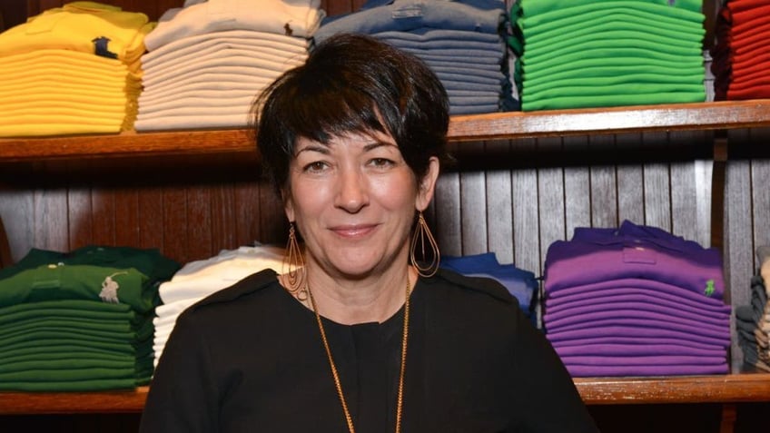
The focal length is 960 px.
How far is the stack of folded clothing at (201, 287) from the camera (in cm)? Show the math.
Opposite edges: (153, 346), (284, 250)
Real span ~ 29.6 cm
Span in pixels = sqrt((284 - 153)**2 + (346 - 250)**2) = 162 px
Depth = focal length * real span / span in pixels = 960 * 29.6 / 162 = 175.4 cm
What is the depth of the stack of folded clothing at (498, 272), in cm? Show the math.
Opposite edges: (441, 257), (536, 316)
Real span ~ 20.6 cm
Span in pixels = sqrt((536 - 441)**2 + (316 - 257)**2) = 112 px
Depth = focal length * real span / span in pixels = 960 * 20.6 / 112 = 176.6 cm
